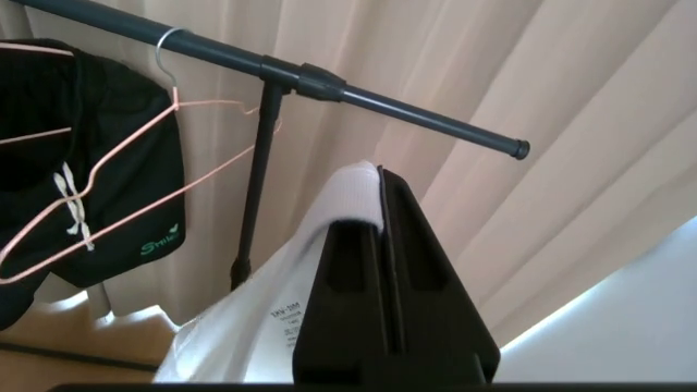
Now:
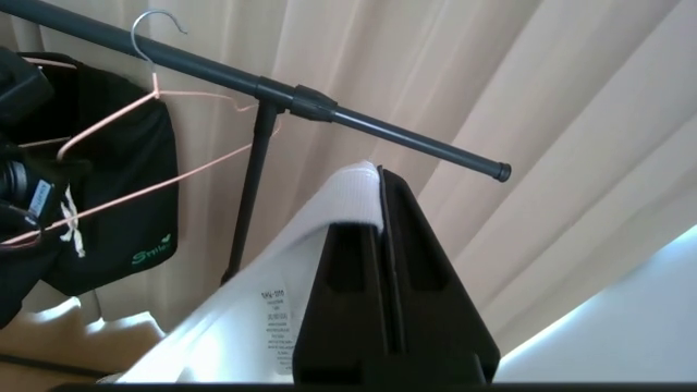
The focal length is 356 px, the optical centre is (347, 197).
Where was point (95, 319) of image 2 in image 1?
[104, 313]
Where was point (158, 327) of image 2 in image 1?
[169, 319]
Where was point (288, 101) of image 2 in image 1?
[294, 81]
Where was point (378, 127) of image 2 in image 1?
[390, 107]
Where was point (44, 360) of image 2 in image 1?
[60, 351]
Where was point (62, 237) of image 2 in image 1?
[69, 231]
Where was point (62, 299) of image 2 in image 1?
[73, 291]
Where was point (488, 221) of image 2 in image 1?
[501, 204]
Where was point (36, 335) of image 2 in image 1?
[51, 327]
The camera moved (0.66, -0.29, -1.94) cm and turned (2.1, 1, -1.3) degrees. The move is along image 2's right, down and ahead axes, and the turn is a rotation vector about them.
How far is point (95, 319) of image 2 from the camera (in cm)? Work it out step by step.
Match in image 1: (104, 313)
Lens distortion: small
With the camera's turn undone = (104, 313) rotated by (-2.1, -1, 1.3) degrees = (89, 323)
Parallax in x = 89 - 95 = -6 px, too small to triangulate
Depth by eye: about 122.1 cm
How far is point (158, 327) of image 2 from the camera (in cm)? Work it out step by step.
Match in image 1: (169, 319)
Lens distortion: small
With the camera's turn undone = (169, 319) rotated by (-2.1, -1, 1.3) degrees = (156, 331)
Parallax in y = 331 - 327 = 4 px, too small to triangulate
Depth by eye: about 132.6 cm
